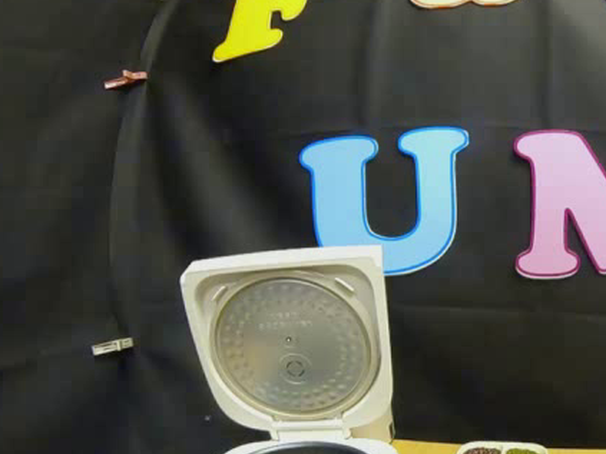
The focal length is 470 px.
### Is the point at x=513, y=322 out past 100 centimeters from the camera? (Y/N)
N

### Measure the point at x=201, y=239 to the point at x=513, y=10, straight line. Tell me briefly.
roughly 82.7 centimeters

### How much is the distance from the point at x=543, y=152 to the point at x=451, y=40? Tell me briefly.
32.4 centimeters

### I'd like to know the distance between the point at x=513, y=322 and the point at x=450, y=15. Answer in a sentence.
My estimate is 71.9 centimeters.

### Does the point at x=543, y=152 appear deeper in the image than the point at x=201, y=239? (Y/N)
N

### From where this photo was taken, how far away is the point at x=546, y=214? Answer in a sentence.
That's 72.0 centimeters.

